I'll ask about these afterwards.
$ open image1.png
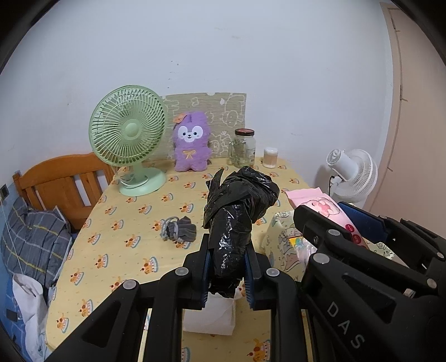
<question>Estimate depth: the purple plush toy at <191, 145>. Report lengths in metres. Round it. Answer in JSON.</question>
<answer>{"answer_m": 0.57}</answer>
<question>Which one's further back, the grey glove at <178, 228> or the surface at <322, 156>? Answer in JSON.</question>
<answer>{"answer": "surface at <322, 156>"}</answer>
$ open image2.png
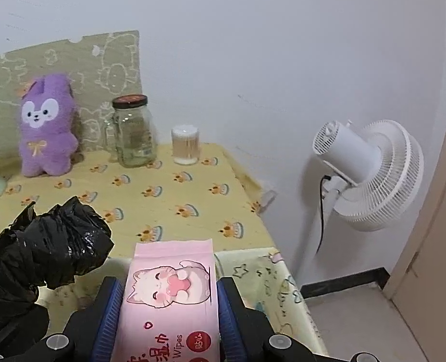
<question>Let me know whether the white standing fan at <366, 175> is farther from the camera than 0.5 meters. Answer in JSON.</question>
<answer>{"answer": true}</answer>
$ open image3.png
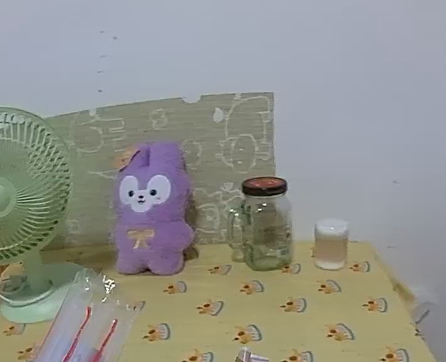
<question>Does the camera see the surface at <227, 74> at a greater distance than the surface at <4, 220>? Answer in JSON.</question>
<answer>{"answer": true}</answer>
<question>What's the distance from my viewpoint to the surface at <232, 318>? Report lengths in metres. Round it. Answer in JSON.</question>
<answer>{"answer_m": 0.50}</answer>
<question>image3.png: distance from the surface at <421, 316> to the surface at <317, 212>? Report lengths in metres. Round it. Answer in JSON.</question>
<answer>{"answer_m": 0.36}</answer>
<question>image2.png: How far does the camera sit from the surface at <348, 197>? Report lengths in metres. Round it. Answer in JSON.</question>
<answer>{"answer_m": 0.68}</answer>
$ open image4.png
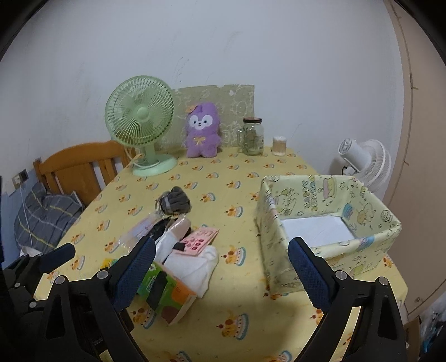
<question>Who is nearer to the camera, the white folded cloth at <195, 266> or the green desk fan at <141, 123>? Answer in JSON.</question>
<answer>{"answer": "white folded cloth"}</answer>
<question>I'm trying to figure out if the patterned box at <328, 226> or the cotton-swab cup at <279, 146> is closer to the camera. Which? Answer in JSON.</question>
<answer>{"answer": "patterned box"}</answer>
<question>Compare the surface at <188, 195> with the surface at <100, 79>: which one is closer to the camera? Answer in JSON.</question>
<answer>{"answer": "surface at <188, 195>"}</answer>
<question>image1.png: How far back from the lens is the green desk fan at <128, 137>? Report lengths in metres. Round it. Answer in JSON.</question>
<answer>{"answer_m": 0.35}</answer>
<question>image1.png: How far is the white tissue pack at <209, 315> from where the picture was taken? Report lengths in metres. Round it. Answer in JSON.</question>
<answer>{"answer_m": 0.20}</answer>
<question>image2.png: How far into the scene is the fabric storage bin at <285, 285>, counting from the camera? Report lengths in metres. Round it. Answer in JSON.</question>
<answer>{"answer_m": 0.22}</answer>
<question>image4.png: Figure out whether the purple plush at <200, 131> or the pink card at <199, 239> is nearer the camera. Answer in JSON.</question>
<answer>{"answer": "pink card"}</answer>
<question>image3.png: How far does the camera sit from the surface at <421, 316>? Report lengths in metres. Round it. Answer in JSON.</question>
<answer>{"answer_m": 0.75}</answer>
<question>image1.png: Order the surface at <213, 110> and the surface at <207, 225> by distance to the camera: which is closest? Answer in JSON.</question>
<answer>{"answer": "surface at <207, 225>"}</answer>
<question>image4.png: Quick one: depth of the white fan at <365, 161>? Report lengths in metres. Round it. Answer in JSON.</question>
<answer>{"answer_m": 0.56}</answer>
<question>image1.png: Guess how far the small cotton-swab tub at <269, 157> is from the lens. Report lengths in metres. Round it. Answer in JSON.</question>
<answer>{"answer_m": 0.63}</answer>
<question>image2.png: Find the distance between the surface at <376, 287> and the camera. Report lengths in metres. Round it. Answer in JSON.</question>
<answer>{"answer_m": 1.27}</answer>
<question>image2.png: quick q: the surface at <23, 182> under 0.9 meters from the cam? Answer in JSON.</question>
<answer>{"answer": true}</answer>
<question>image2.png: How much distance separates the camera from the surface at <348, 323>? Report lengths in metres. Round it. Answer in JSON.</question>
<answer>{"answer_m": 1.10}</answer>
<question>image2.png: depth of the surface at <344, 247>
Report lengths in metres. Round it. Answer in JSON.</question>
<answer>{"answer_m": 1.09}</answer>
